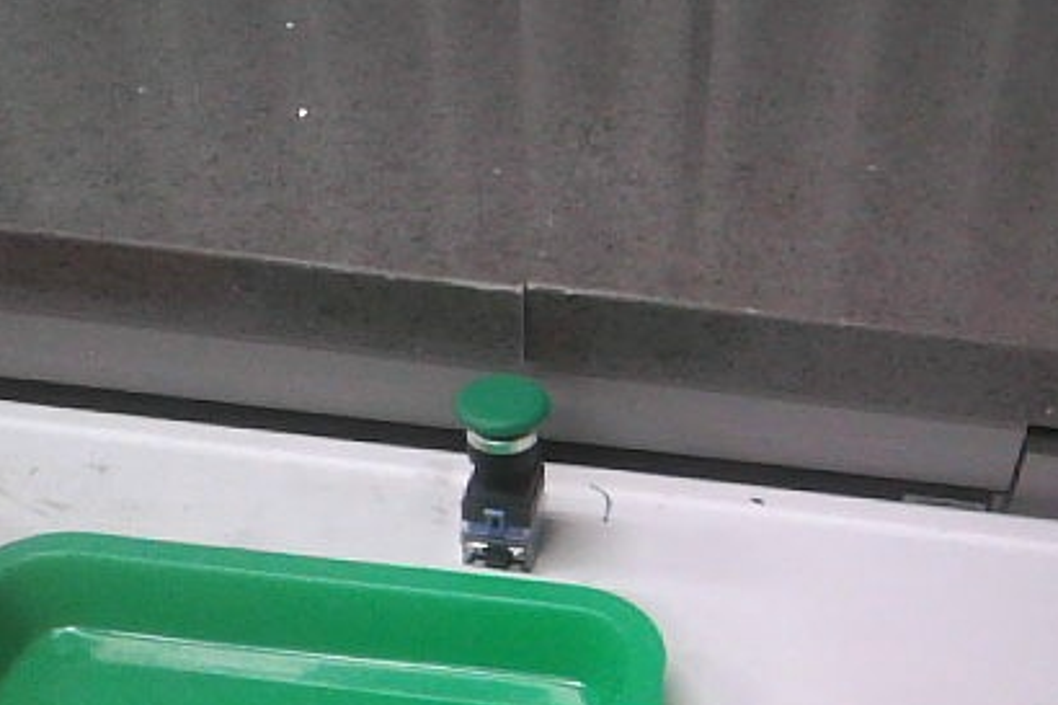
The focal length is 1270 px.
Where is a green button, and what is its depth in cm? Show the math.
Pixel: (501, 406)
Edges: (458, 406), (550, 406)
Size in pixels = 550 - 458 = 92 px
Physical size ≈ 3.6 cm
Distance from the camera = focal length · physical size / size in pixels = 1270 · 3.6 / 92 = 49.7 cm
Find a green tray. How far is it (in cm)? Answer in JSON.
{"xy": [89, 683], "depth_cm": 46.5}
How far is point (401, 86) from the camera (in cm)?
70.4
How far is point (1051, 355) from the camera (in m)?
0.531
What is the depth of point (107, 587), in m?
0.479
